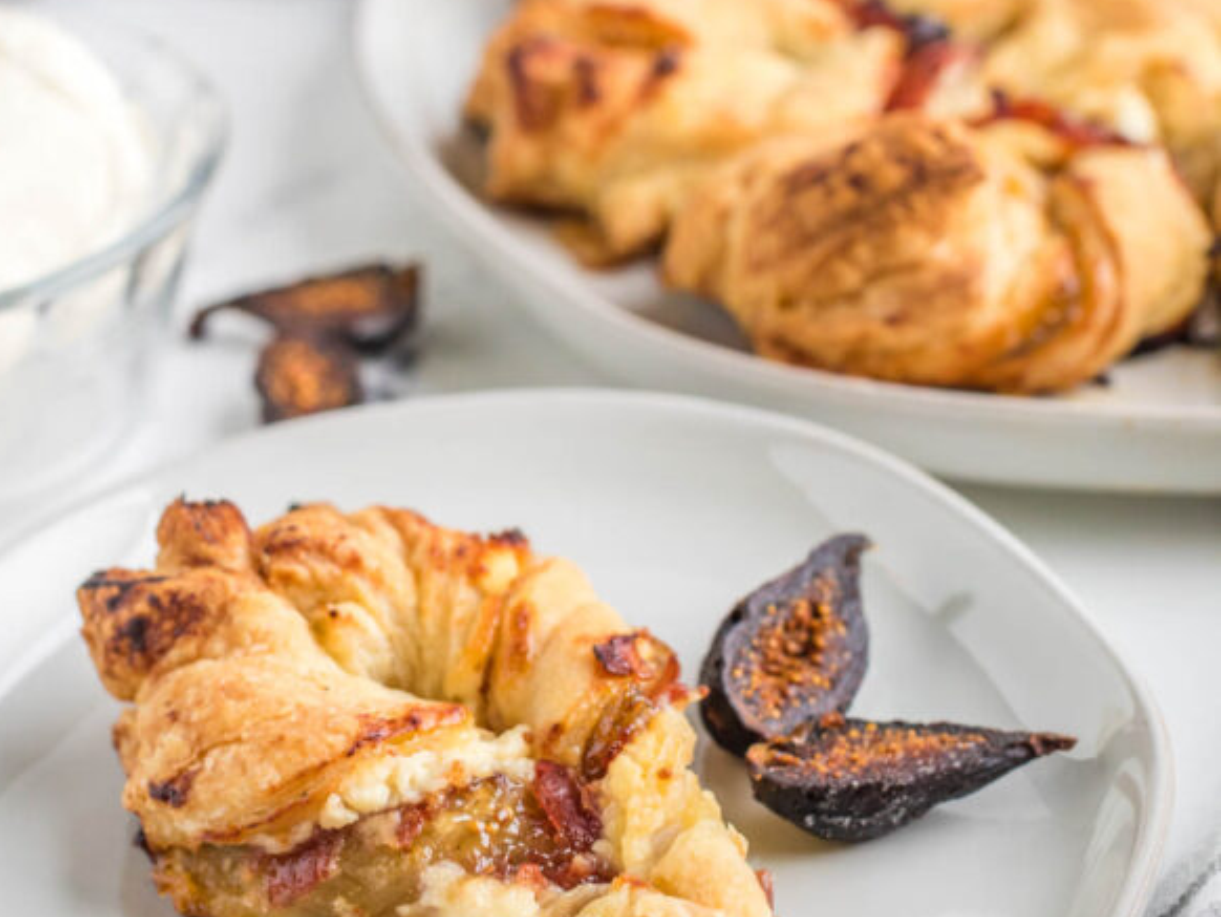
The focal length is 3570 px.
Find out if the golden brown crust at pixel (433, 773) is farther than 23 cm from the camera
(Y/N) Y
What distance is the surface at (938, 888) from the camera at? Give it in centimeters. Somewhere near 42.3 cm.
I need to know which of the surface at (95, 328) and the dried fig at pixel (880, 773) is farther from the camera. Probably the surface at (95, 328).
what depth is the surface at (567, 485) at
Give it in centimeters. Roughly 49.6 cm.
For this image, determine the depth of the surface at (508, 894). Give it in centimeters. Looks like 40.3 cm.
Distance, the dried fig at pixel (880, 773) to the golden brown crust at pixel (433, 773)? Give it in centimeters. It's about 5.4 cm.
